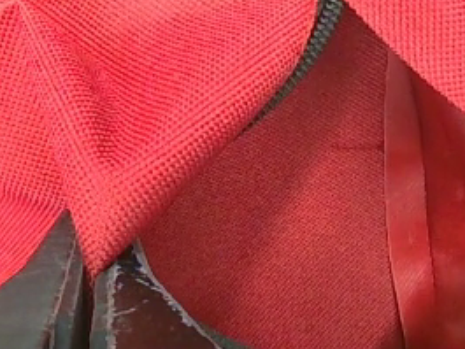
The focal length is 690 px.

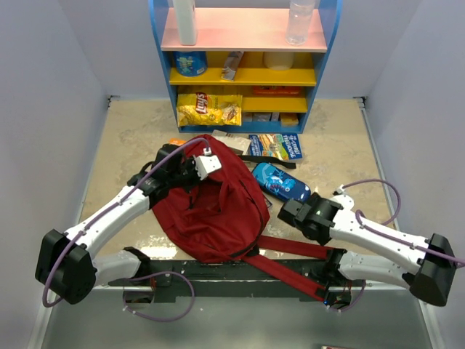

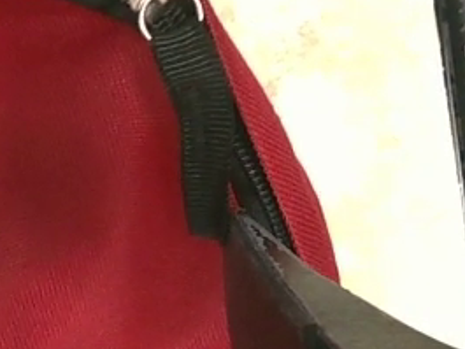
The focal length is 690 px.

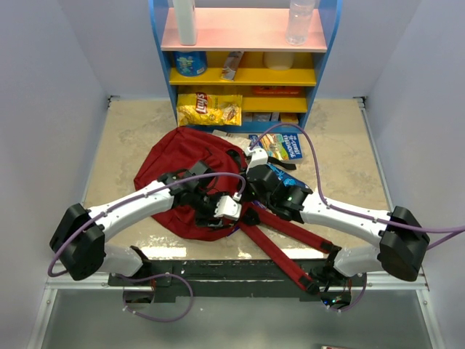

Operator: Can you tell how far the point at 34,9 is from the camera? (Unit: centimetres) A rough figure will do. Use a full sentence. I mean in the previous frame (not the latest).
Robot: The distance from the camera to the point at 34,9 is 16 centimetres.
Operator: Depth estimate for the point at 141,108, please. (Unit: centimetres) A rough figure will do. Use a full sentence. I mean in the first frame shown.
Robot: The depth of the point at 141,108 is 13 centimetres.
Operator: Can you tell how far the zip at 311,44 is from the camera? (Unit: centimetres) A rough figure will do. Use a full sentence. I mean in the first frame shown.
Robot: Along the camera's viewing axis, the zip at 311,44 is 14 centimetres out.
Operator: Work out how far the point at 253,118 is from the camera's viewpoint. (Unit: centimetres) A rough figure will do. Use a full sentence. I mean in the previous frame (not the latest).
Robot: The estimated depth of the point at 253,118 from the camera is 17 centimetres.
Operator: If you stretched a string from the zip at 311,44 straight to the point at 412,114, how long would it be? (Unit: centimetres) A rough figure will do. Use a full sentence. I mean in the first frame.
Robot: A straight line from the zip at 311,44 to the point at 412,114 would be 5 centimetres long.
